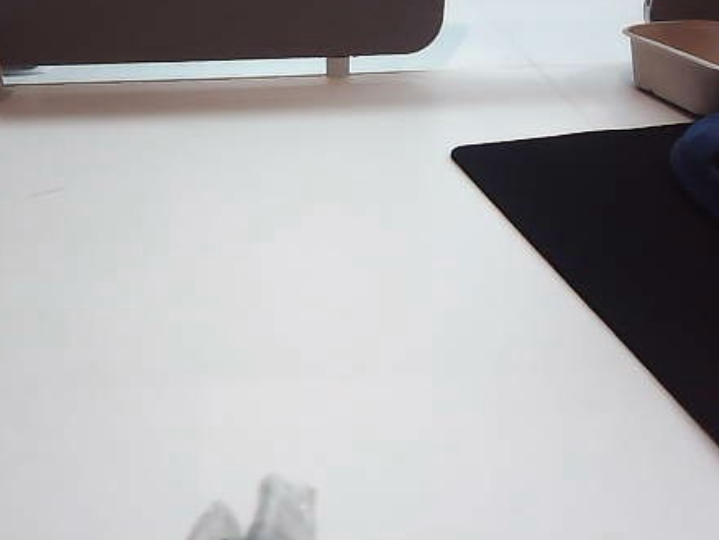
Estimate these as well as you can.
Is pixel [714, 521] further away from the camera than the black mat at [662, 270]? Reply YES or NO.

NO

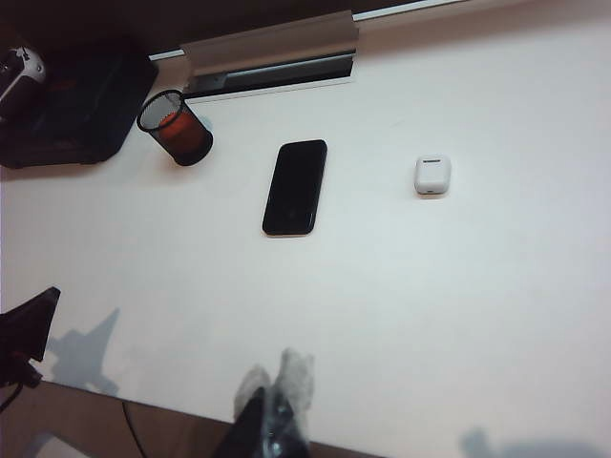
Is pixel [145, 149] further away from the camera than the desktop at [496, 286]? Reply YES or NO.

YES

